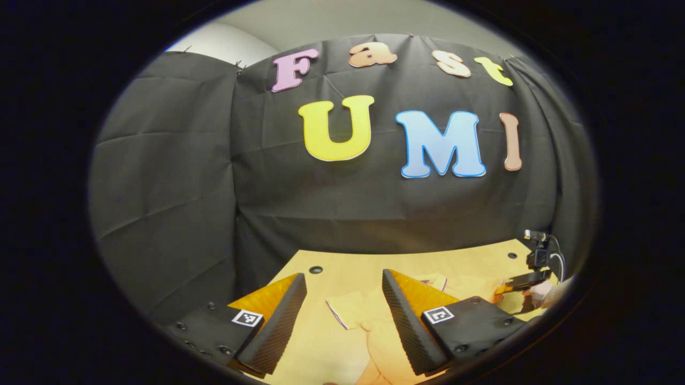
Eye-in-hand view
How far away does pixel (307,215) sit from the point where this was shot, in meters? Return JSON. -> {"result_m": 0.833}
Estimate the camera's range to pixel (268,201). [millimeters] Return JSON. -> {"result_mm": 879}
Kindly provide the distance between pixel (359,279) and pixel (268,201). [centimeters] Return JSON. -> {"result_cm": 64.4}
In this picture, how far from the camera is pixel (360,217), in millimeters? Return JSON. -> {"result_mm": 778}
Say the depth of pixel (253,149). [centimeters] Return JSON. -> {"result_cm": 88.9}
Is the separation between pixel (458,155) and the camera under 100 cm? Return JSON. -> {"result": true}
